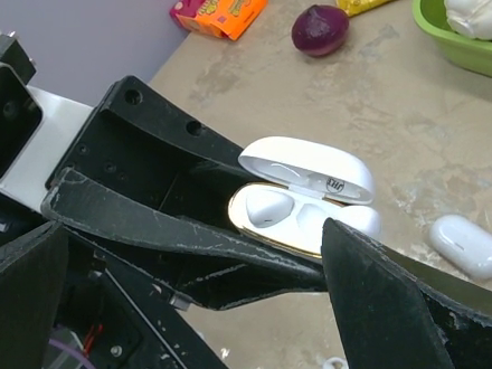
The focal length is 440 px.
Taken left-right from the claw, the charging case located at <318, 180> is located 0.04 m to the right.
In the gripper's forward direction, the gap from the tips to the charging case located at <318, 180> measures 0.02 m.
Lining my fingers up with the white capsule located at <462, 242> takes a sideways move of 0.24 m to the right.
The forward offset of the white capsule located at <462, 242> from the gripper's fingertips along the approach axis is 0.12 m.
